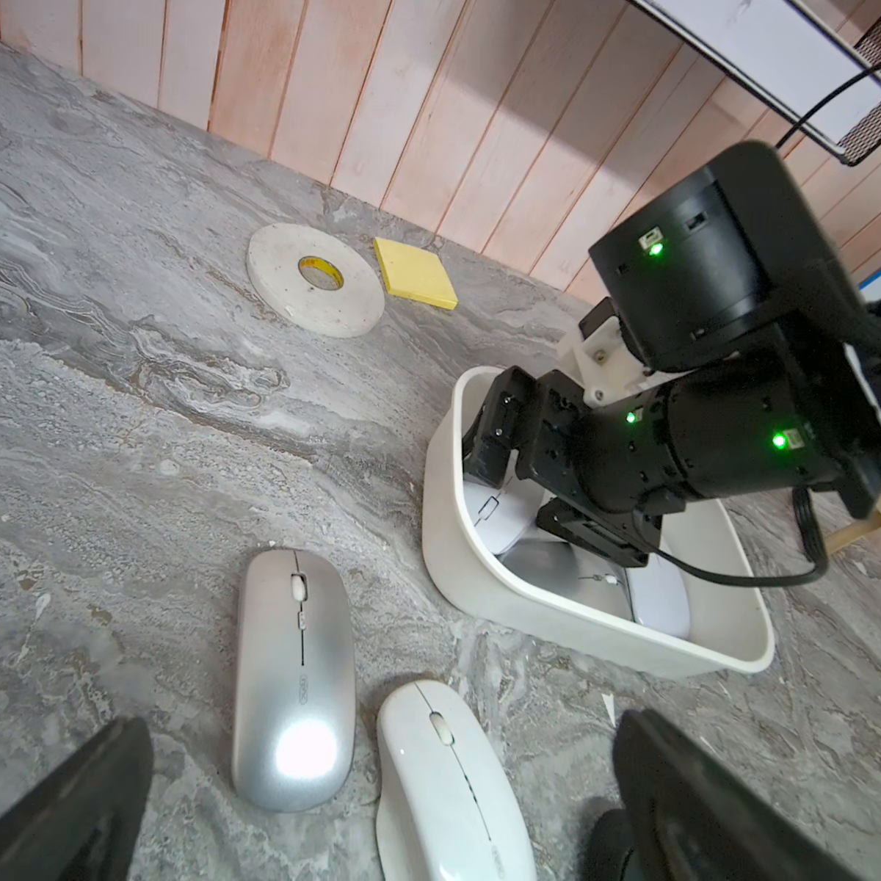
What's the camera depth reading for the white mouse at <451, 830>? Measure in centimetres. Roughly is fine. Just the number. 20
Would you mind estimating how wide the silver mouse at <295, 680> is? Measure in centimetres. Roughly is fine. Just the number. 5
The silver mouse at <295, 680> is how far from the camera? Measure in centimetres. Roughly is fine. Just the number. 22
